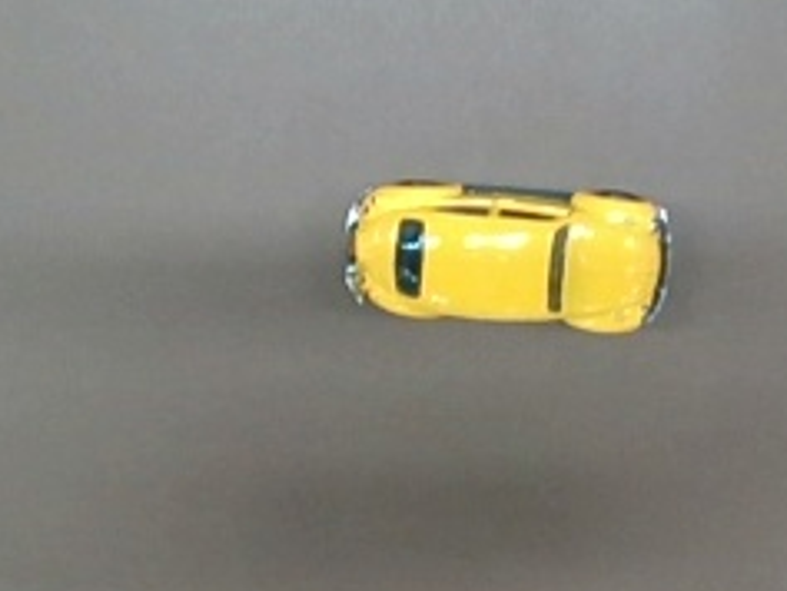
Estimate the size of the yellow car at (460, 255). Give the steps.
Physical span ~ 11.1 cm
Opposite edges: (345, 250), (667, 264)
Apparent span = sqrt((667 - 345)**2 + (264 - 250)**2) = 322 px
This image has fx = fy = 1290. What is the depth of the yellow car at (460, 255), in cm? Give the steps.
Depth = focal length * physical span / apparent span = 1290 * 11.1 / 322 = 44.5 cm
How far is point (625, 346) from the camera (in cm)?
46.8
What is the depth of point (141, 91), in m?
0.446
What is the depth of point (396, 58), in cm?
44.5
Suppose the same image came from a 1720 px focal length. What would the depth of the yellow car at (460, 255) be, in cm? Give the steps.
Depth = focal length * physical span / apparent span = 1720 * 11.1 / 322 = 59.3 cm
